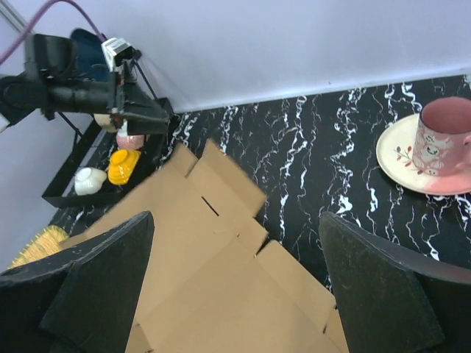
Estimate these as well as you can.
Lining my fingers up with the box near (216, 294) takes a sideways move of 3.9 centimeters left.
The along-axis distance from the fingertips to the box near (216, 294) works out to 10.5 centimeters.
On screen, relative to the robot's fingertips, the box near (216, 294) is lower.
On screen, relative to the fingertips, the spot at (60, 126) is higher.
